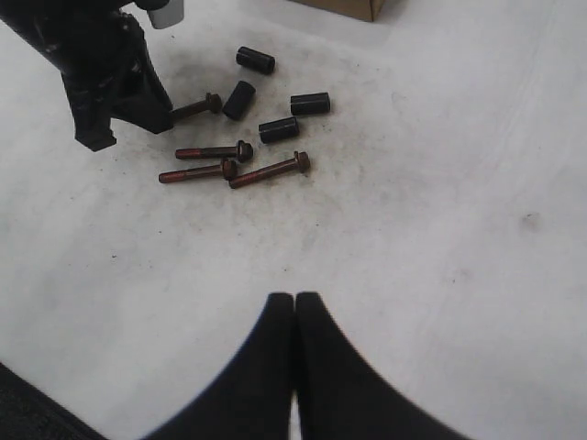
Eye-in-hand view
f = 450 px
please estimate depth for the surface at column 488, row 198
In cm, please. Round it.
35 centimetres
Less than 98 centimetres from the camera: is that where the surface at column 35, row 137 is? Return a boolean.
true
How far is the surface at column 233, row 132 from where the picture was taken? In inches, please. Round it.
17 inches
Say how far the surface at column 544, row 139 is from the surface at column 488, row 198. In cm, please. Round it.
7 centimetres
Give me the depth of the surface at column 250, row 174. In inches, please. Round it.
16 inches
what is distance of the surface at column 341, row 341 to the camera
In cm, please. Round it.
9 centimetres
